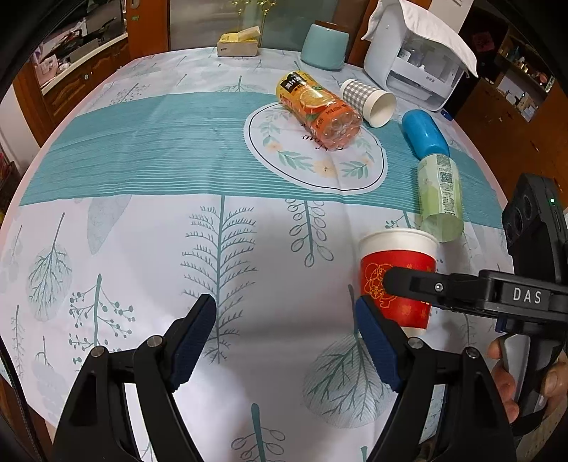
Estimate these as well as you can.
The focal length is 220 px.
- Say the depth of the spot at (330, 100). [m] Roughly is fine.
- 0.21 meters
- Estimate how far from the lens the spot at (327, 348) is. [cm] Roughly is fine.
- 15 centimeters
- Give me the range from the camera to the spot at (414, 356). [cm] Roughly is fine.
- 6 centimeters
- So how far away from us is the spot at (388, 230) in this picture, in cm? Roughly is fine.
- 15 centimeters
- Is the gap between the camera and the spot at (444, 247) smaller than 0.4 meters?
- yep
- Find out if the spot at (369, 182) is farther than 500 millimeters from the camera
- nope
